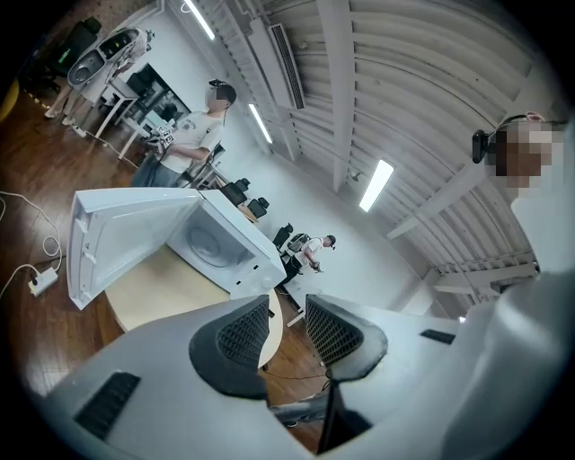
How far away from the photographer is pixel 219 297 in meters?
0.483

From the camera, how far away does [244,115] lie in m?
2.997

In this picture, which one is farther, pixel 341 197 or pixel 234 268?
pixel 341 197

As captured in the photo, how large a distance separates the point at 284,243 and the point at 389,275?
2562mm

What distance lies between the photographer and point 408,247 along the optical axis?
99.35 inches

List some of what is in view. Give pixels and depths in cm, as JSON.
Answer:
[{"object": "turntable plate", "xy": [212, 245], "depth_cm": 63.9}]

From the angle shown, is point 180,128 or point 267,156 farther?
point 267,156

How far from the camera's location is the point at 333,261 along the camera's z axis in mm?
2927

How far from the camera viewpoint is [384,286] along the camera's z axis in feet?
8.197

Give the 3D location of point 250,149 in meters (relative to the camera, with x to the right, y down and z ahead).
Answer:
(-1.337, -2.844, 4.295)

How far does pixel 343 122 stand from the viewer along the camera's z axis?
1581 mm

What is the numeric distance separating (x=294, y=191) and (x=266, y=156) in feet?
5.792

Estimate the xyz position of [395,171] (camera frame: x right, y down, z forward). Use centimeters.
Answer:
(170.6, -93.7, 172.5)

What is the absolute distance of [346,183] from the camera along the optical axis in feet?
10.592

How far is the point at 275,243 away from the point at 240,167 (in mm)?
3060

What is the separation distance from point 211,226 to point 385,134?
2326 mm

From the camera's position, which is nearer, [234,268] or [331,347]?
[331,347]

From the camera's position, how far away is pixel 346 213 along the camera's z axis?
122.16 inches
